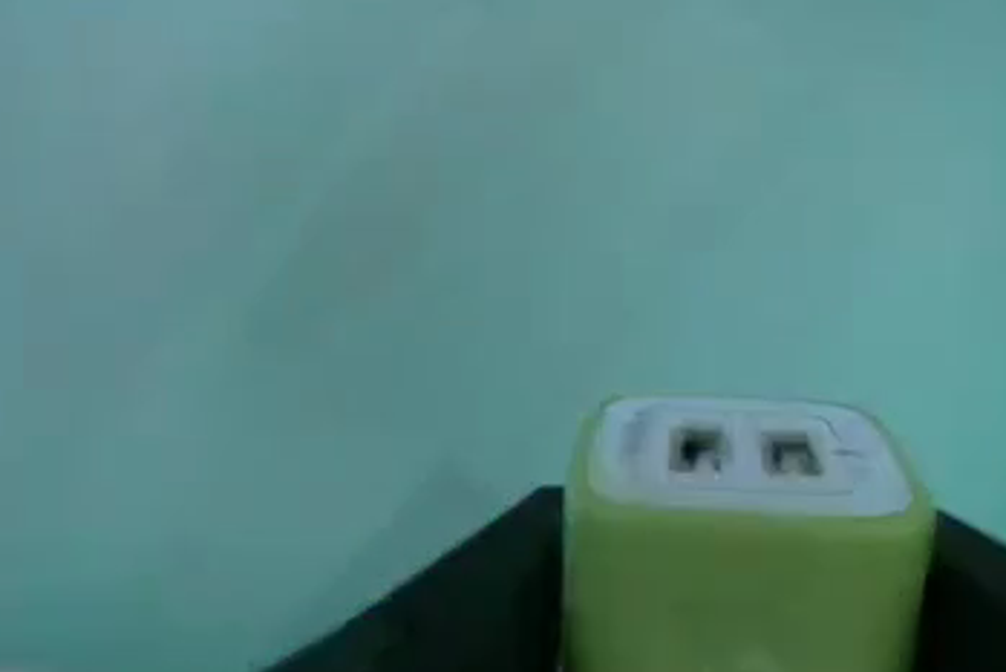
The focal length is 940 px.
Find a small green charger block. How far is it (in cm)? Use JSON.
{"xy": [748, 503], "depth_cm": 8.0}
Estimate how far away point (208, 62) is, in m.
0.131
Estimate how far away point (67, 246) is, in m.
0.131
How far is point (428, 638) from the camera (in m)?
0.068
